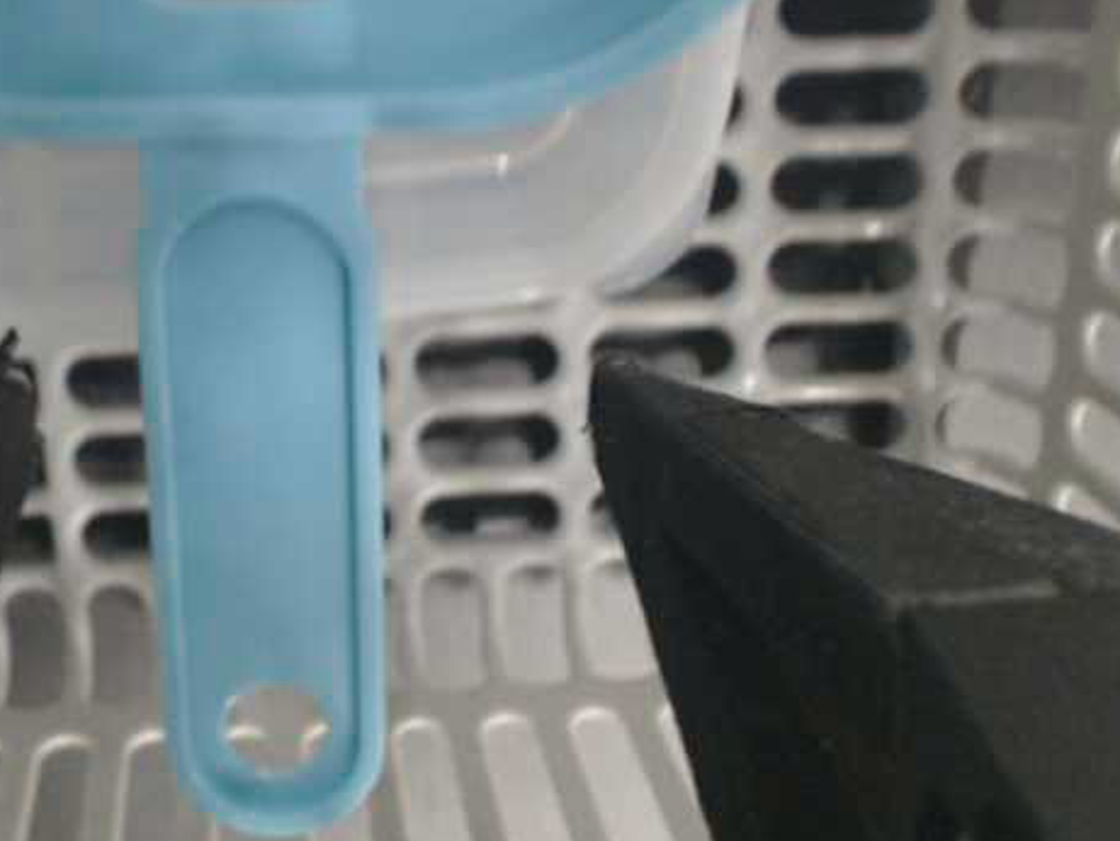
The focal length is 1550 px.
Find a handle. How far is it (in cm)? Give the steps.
Pixel: (256, 241)
Opposite edges: (154, 489), (380, 484)
Apparent span = sqrt((380 - 154)^2 + (489 - 484)^2) = 226 px
Real span ≈ 2.5 cm
Depth = focal length * real span / apparent span = 1550 * 2.5 / 226 = 17.1 cm
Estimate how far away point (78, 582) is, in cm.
26.3
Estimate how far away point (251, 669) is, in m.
0.18
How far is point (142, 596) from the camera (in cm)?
26.5
